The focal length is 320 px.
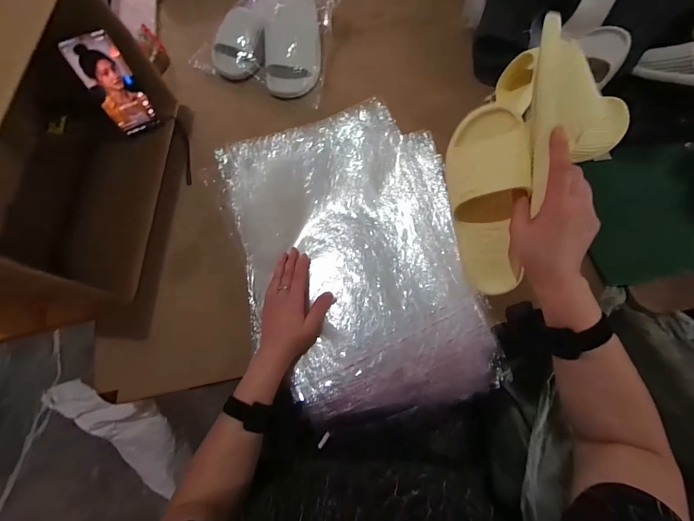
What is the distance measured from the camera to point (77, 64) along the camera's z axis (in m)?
0.501

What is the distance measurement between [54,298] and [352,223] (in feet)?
1.666

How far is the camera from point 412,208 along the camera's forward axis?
1.791ft

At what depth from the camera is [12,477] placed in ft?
3.512

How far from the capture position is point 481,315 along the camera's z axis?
50.1cm

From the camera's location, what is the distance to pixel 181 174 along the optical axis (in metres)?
0.610

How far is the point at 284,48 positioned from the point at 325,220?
379mm

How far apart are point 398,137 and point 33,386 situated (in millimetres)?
1499

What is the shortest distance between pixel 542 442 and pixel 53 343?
1.554m

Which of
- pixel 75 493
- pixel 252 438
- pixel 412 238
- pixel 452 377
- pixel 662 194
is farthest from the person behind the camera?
pixel 75 493

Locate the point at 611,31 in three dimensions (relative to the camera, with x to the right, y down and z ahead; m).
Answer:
(0.539, -0.467, 0.647)

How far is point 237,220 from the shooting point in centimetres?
53.3

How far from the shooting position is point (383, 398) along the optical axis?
1.557 ft

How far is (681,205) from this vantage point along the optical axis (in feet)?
2.007

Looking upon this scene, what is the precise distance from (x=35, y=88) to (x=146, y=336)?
21.12 inches

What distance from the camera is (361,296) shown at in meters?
0.509

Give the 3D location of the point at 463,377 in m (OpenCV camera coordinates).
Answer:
(0.175, 0.176, 0.485)

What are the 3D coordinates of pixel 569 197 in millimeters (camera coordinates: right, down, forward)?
(240, -68, 345)

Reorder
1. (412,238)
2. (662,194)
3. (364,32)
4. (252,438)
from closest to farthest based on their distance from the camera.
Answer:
(252,438)
(412,238)
(662,194)
(364,32)

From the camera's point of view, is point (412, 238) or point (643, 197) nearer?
point (412, 238)

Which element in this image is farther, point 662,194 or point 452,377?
point 662,194
